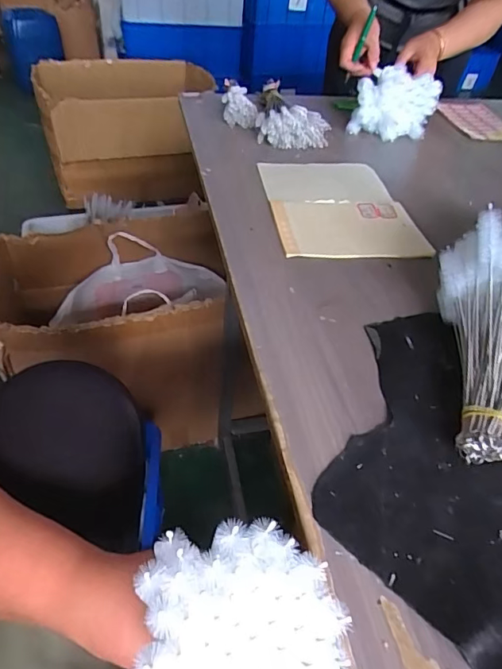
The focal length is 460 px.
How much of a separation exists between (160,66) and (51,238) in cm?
127.0

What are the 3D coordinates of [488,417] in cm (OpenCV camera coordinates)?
(17.5, 6.1, 33.9)

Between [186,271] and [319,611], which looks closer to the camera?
[319,611]

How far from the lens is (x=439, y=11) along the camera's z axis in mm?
1082

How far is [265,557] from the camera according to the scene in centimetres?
24.5

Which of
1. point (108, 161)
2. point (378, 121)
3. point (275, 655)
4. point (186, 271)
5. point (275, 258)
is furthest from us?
point (108, 161)

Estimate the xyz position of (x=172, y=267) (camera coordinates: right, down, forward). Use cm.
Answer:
(-17.6, -15.1, 103.3)

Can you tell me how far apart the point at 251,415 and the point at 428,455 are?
752 mm

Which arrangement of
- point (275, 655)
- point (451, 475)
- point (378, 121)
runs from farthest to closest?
1. point (378, 121)
2. point (451, 475)
3. point (275, 655)

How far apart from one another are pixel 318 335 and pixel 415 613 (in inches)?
9.46

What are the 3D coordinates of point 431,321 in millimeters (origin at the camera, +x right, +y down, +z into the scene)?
(184, -13, 468)

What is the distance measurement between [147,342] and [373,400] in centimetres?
51.0

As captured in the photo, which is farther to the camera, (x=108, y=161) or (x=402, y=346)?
(x=108, y=161)

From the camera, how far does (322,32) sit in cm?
242.0

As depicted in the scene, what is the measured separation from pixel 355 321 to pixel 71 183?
64.11 inches

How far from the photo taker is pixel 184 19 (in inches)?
92.01

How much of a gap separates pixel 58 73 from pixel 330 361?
1.977 m

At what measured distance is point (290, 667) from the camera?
21.6 centimetres

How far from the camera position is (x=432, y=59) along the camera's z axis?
0.917 m

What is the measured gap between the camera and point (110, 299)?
1043mm

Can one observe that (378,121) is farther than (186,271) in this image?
No

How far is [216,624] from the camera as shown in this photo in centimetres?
22.2

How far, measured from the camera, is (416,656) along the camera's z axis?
25.8cm
